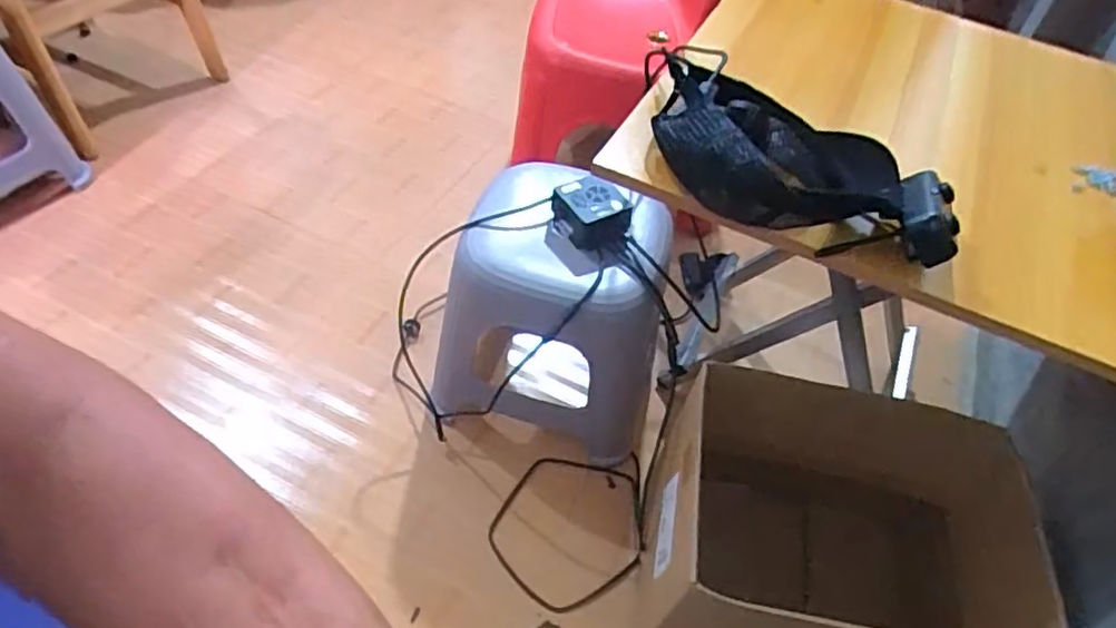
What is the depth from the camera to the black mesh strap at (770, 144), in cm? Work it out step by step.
Opposite edges: (656, 114), (900, 219)
Real size parallel to the image plane: about 24.2 cm
Size in the image = sqrt((900 - 656)^2 + (219 - 114)^2) = 266 px
Focal length: about 700 px
Distance from the camera = focal length * real size / size in the image = 700 * 24.2 / 266 = 63.7 cm
